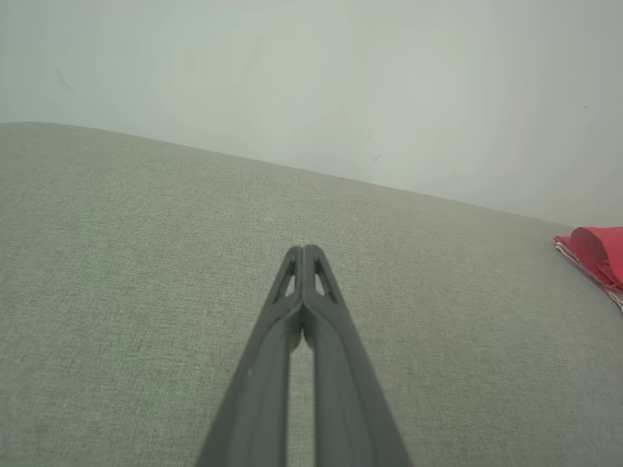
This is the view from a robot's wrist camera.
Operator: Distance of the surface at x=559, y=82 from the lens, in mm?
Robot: 605
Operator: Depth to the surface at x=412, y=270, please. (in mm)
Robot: 309
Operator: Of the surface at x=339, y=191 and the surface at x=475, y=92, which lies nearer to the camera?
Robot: surface at x=339, y=191
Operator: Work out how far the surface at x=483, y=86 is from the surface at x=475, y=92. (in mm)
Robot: 16
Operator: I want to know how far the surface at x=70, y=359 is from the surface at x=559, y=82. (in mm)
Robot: 834
